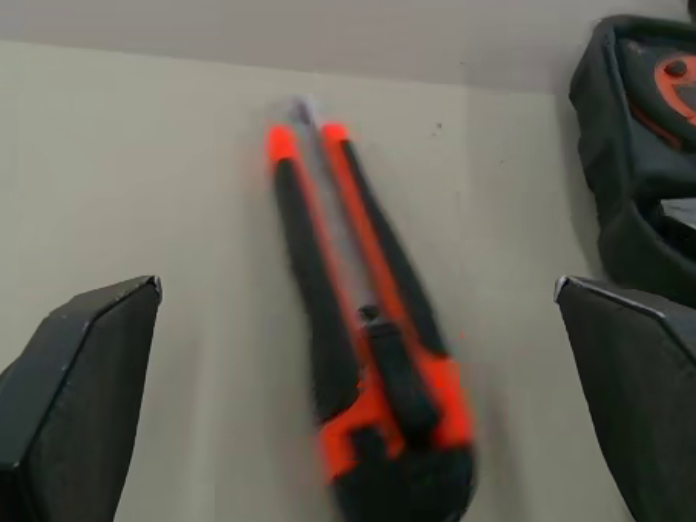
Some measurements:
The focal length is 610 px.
How far is the knife located at (370, 411) from me, looking through this camera? (in cm)
=> approx. 14 cm
Depth of the spot at pixel (83, 375) from the viewer? (in cm)
=> approx. 7 cm
Is the camera closer to the spot at pixel (408, 409) than to the spot at pixel (52, 372)?
=> no
How far does the spot at pixel (339, 314) lie from the point of view of this shot? (in cm)
=> approx. 16 cm
Looking at this photo, is the spot at pixel (290, 224) farther from the camera than the spot at pixel (666, 478)?
=> yes
So is the spot at pixel (322, 414) further from the camera than 6.9 cm, would you say?
=> yes
